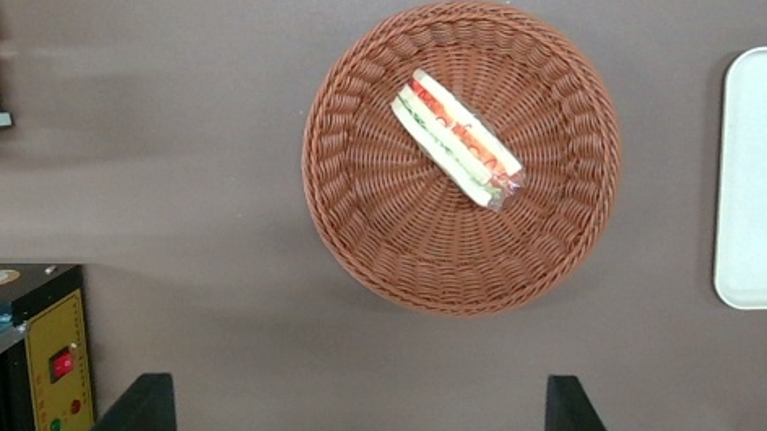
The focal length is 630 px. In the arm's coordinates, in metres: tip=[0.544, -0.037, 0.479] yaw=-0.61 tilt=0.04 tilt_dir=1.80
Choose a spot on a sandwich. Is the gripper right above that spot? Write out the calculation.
Sandwich: at (457, 140)
Going straight down, the gripper lands at: (411, 170)
Gap right in the image ≈ 0.041 m
Gap up in the image ≈ 0.034 m
Image right, in the arm's axes = (cos(yaw), sin(yaw)) = (cos(-0.61), sin(-0.61)) = (0.820, -0.573)
Image up, in the arm's axes = (-sin(yaw), cos(yaw)) = (0.573, 0.820)
Move = gap right × image right + gap up × image up = 0.041 × (0.820, -0.573) + 0.034 × (0.573, 0.820) = (0.053, 0.004) m
Goal = tip + move = (0.544, -0.037) + (0.053, 0.004) = (0.597, -0.033) m
Distance to move = √(0.053² + 0.004²) = 0.053 m
Lined up (within 0.02 m)? 0.053 ≥ 0.02, so no
